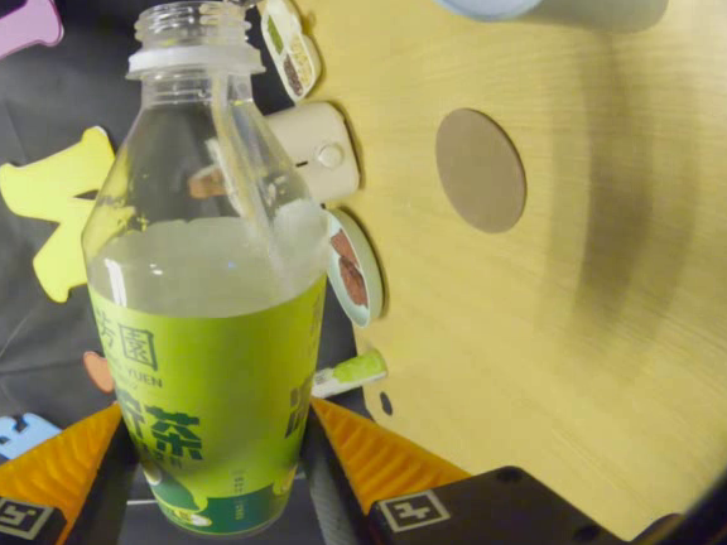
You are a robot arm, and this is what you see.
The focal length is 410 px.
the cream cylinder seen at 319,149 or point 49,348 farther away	Point 49,348.
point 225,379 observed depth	3 inches.
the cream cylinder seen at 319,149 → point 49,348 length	33 inches.
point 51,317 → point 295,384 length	36 inches.
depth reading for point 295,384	4 inches.
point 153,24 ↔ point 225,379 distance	4 inches.
